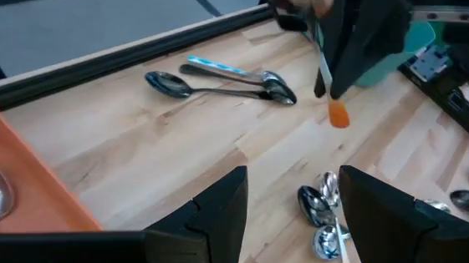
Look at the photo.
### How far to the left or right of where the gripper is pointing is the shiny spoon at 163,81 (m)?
0.164 metres left

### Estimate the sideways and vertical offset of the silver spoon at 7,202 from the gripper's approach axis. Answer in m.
0.273 metres left / 0.104 metres down

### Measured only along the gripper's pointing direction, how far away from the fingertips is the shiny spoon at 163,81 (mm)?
293 millimetres

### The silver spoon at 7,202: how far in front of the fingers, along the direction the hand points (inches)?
5.2 inches

